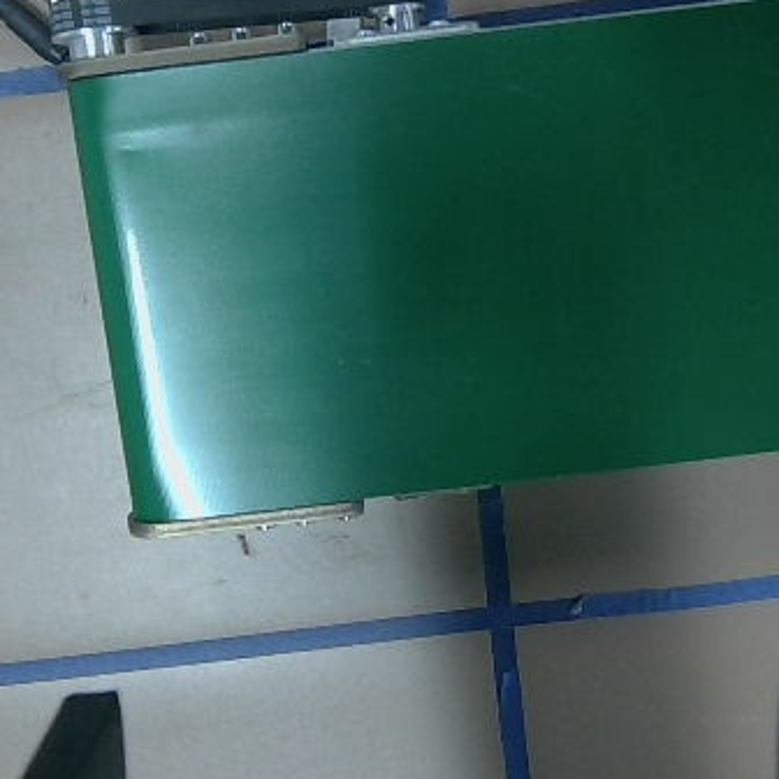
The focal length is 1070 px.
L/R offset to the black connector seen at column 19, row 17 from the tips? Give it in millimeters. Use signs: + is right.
-142
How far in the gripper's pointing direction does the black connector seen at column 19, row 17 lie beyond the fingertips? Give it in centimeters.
26.1
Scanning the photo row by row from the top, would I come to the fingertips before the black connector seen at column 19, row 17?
no
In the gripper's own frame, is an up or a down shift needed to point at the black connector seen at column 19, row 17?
up
